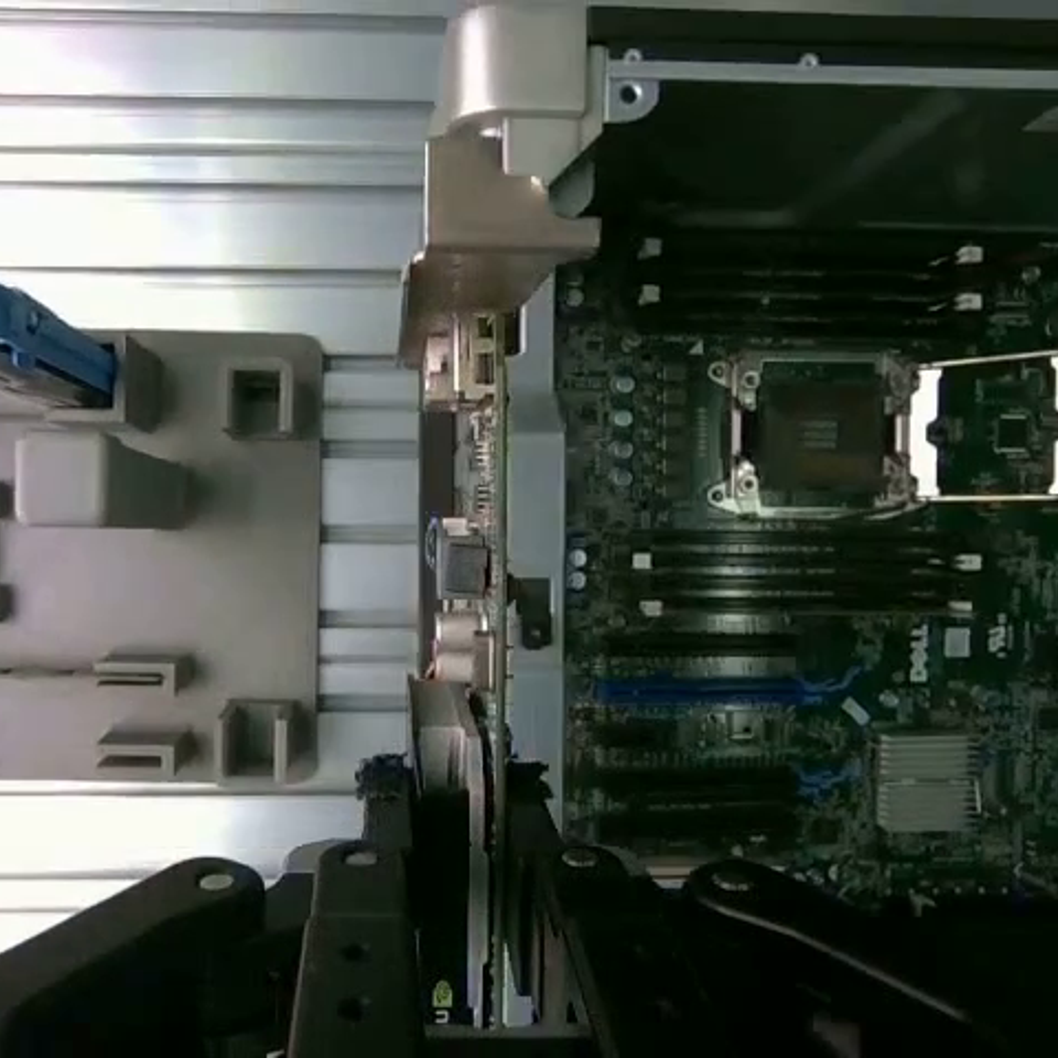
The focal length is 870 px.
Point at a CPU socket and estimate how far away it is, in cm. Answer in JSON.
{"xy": [816, 424], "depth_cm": 39.1}
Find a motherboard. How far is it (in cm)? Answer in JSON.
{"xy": [840, 519], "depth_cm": 39.3}
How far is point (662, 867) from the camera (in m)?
0.392
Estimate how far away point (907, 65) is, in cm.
24.1
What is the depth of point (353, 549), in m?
0.406
